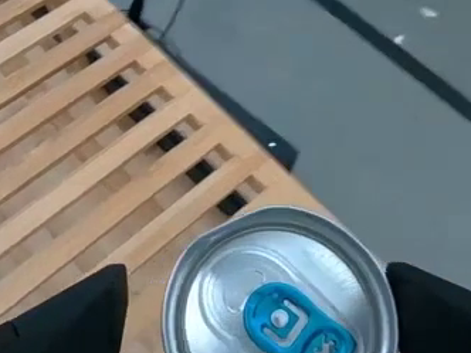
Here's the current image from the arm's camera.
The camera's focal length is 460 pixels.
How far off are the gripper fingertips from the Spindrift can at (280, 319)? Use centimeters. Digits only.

1.6

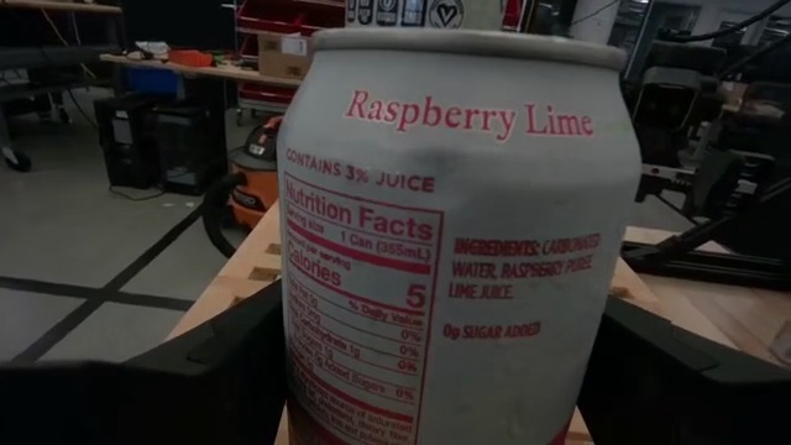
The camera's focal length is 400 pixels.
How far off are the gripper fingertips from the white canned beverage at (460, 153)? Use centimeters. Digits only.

6.2

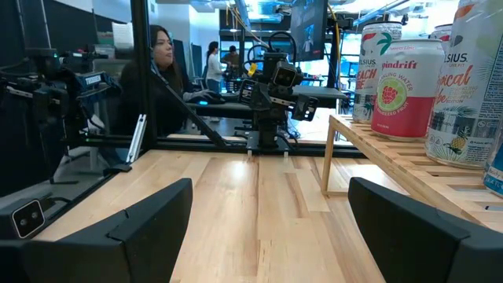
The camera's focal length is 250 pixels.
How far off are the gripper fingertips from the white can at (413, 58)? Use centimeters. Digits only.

28.0

